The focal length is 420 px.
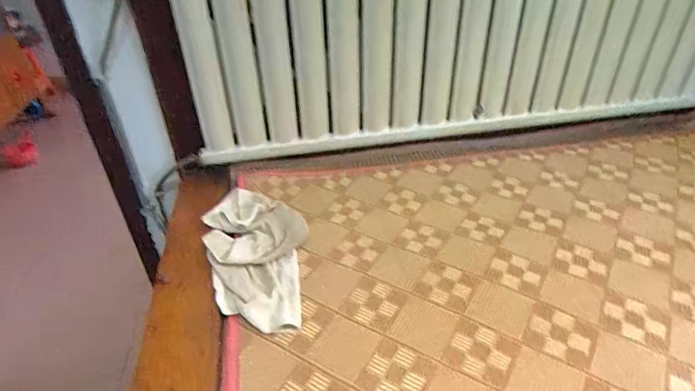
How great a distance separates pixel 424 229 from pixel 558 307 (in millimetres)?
312

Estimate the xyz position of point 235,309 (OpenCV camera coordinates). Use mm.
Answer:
(-200, 204, 759)

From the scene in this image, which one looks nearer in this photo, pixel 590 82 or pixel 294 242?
pixel 294 242

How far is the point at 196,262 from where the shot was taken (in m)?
0.845

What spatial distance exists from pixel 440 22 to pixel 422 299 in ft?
2.231

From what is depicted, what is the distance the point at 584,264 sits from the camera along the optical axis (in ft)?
2.759

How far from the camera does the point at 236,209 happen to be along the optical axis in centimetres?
95.4

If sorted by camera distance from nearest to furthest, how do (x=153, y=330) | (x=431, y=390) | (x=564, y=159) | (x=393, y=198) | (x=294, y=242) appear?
1. (x=431, y=390)
2. (x=153, y=330)
3. (x=294, y=242)
4. (x=393, y=198)
5. (x=564, y=159)

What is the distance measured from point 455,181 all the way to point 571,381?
55.3 cm

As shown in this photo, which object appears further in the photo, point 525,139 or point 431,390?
point 525,139

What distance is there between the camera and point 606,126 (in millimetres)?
1277

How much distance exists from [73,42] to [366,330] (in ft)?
3.522

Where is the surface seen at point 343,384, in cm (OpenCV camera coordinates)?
(-0.6, 29.2, 65.5)

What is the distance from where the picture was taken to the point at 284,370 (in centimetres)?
67.5

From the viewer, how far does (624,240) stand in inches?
34.86

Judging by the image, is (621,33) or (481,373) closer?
(481,373)

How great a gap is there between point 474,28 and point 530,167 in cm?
38.5

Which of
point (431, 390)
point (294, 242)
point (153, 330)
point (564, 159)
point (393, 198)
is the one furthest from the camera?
point (564, 159)

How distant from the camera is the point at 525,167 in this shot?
3.661ft

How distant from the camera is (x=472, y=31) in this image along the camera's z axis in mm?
1074

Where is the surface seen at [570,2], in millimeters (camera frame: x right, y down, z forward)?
(558, -482, 1060)

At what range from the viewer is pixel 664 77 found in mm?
1211

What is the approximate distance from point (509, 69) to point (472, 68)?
0.338 feet
